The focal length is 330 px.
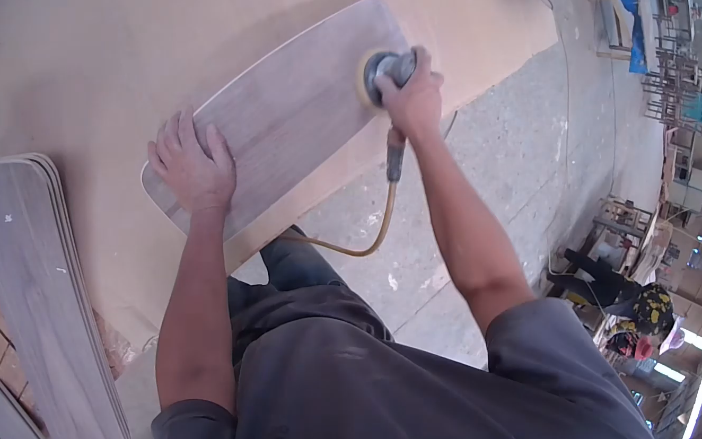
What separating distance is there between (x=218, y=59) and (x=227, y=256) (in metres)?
0.31

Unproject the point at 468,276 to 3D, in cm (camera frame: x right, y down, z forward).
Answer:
(13.1, 6.4, 34.4)

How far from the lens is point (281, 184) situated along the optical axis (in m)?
0.46

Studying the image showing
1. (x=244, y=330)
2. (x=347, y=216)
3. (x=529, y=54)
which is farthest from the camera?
(x=347, y=216)

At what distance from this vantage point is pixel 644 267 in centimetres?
239.1

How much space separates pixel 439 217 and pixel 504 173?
6.303 ft

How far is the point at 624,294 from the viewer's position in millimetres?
2181

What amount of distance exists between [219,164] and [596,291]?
3.45m

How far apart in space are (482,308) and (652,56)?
3845 millimetres

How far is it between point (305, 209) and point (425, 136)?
0.27 meters

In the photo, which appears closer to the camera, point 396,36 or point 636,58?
point 396,36

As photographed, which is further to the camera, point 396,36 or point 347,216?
point 347,216

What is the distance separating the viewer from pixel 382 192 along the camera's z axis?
1574mm

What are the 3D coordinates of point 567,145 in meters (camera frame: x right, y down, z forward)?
(1.986, -0.721, 2.495)

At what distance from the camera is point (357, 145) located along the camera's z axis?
0.58 metres

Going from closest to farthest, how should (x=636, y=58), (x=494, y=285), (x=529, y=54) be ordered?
(x=494, y=285), (x=529, y=54), (x=636, y=58)

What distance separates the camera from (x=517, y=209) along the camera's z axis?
2.21 meters

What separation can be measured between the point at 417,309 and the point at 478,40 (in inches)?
64.00

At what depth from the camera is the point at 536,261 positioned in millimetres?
2719

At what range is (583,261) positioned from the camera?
124.94 inches

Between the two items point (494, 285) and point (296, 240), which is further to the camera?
point (296, 240)

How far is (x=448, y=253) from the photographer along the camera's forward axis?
365 mm

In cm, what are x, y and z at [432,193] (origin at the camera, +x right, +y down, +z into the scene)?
(9.7, -3.1, 38.3)
